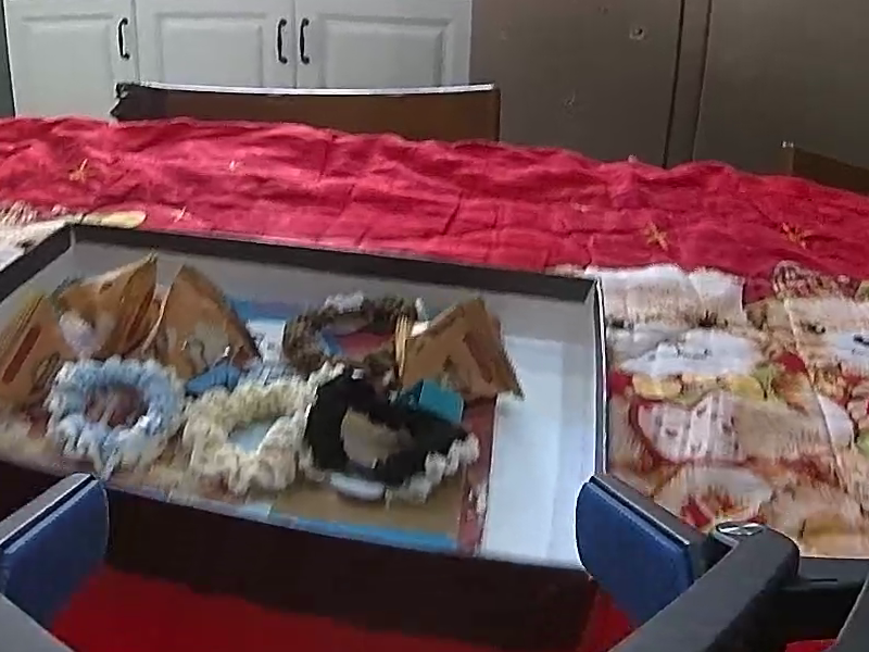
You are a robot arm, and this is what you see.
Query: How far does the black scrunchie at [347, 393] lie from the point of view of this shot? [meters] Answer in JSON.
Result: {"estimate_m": 0.322}
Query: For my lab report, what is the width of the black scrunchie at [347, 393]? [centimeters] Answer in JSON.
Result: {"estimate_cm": 5.0}
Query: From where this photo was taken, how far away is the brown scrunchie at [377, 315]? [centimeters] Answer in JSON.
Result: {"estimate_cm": 41.8}
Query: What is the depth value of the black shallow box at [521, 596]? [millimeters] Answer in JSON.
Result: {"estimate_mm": 238}
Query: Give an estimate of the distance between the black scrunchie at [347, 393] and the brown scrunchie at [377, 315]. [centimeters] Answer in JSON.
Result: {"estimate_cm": 10.1}
